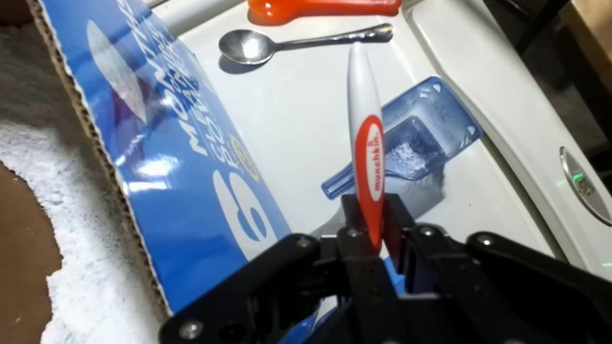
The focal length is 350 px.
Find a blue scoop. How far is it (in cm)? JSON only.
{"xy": [430, 124], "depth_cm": 32.8}
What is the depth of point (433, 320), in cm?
8.8
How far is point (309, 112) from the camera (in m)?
0.367
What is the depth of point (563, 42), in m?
0.526
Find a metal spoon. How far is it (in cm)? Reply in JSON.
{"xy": [247, 47], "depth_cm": 37.1}
